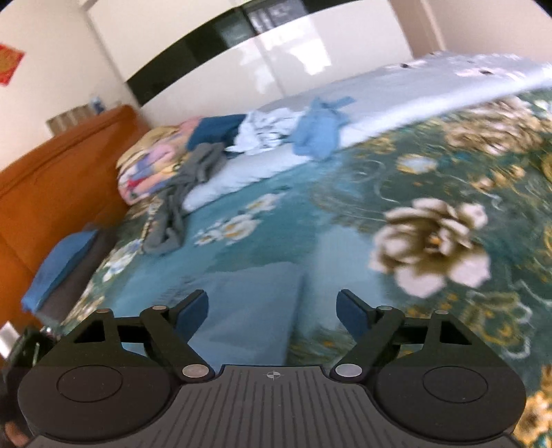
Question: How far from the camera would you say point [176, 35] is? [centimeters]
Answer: 138.4 cm

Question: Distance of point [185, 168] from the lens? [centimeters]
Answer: 70.0 cm

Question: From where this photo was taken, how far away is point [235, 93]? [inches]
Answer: 65.9 in

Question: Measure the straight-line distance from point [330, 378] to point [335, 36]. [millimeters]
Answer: 1951 mm

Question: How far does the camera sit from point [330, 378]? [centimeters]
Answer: 5.6 cm

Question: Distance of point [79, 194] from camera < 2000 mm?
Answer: yes

